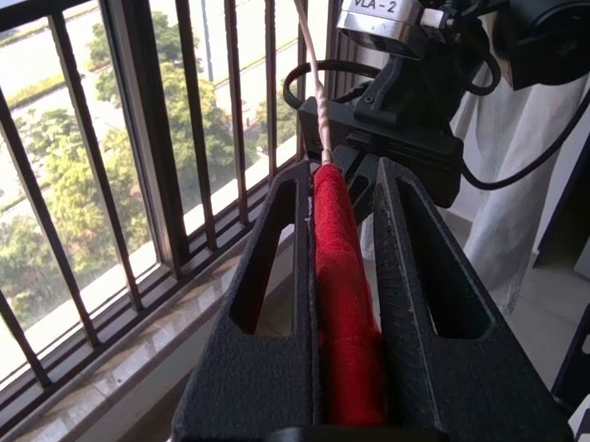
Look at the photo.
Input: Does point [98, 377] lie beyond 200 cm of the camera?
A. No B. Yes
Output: A
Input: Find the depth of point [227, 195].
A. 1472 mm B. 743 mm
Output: A
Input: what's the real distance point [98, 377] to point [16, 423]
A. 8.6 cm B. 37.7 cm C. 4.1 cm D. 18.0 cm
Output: D
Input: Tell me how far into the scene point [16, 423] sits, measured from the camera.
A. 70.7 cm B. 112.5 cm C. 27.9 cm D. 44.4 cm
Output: B
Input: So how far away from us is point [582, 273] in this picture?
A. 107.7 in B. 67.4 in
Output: B
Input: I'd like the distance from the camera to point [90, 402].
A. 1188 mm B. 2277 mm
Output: A
